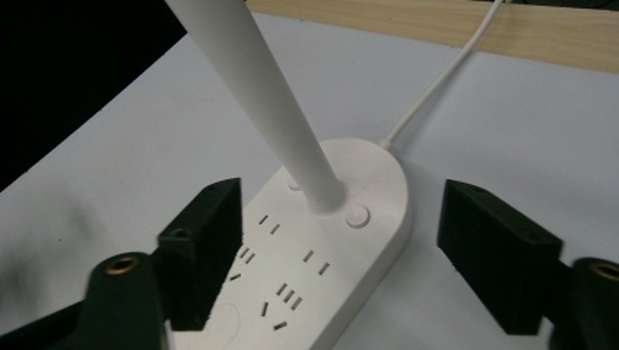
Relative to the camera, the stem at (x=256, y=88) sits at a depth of twelve centimetres.
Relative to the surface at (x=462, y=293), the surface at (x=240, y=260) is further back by three centimetres.
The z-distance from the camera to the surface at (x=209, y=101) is thirty-seven centimetres.
